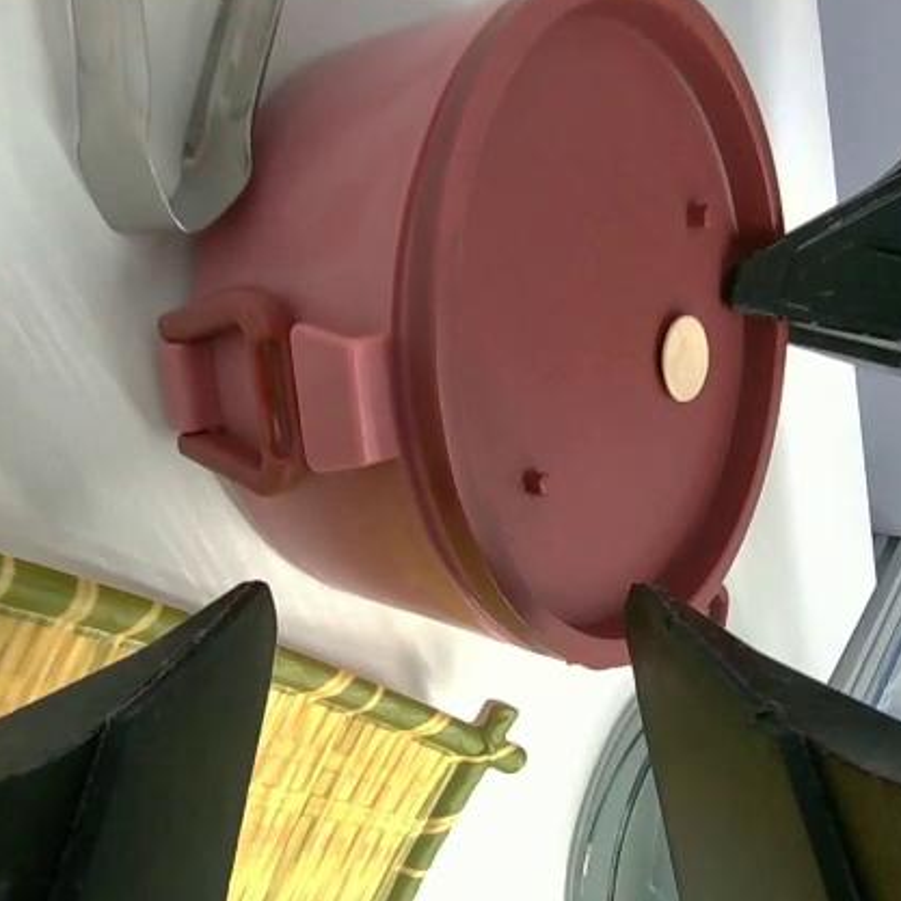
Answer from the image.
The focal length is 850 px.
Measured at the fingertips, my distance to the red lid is 6 cm.
